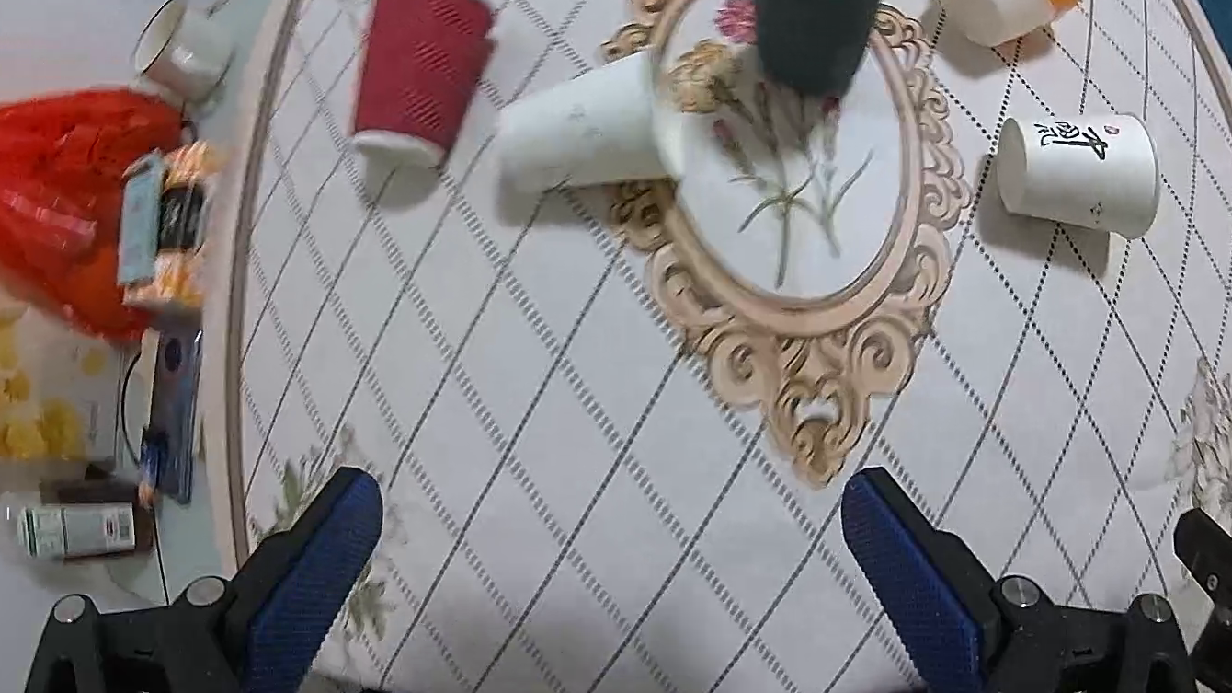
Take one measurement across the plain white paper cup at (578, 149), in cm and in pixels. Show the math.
True span ≈ 5.9 cm
Edge pixels: (562, 82), (588, 186)
Span in pixels = √((588 − 562)² + (186 − 82)²) = 107 px
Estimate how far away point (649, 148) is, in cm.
27.5
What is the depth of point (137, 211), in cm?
36.4
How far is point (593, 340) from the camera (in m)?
0.32
